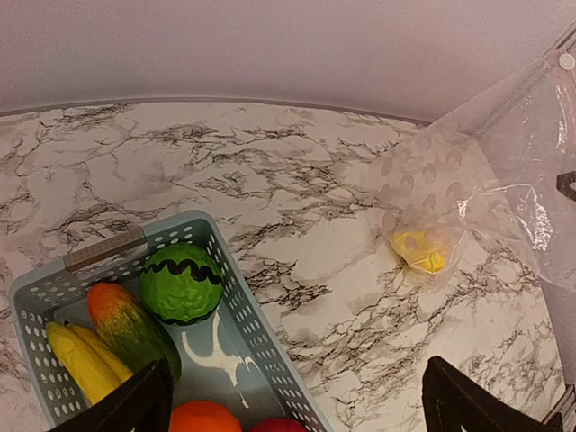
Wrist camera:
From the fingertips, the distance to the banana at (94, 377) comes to 8.1 inches.
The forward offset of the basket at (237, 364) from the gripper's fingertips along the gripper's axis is 5.6 inches.
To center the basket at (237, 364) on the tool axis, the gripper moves 2.4 inches left and 6.8 inches down.
